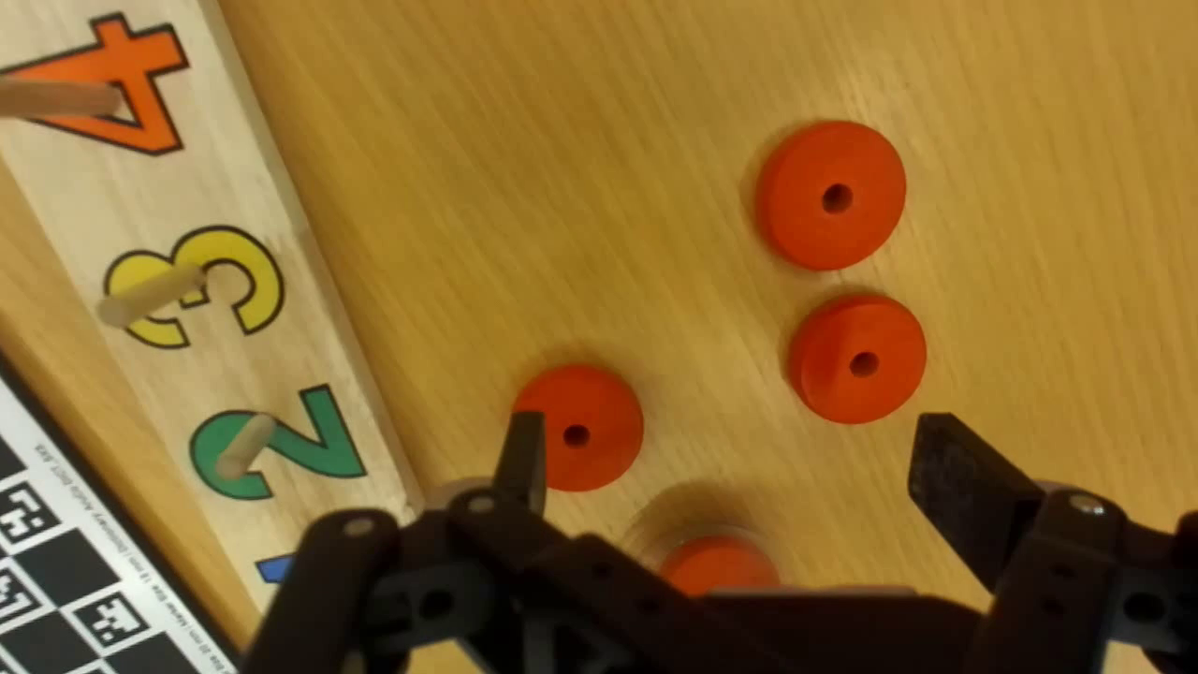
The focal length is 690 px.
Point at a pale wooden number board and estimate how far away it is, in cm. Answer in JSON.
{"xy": [218, 193], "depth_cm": 15.5}
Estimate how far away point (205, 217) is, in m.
0.157
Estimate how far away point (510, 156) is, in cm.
16.6
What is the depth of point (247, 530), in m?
0.187
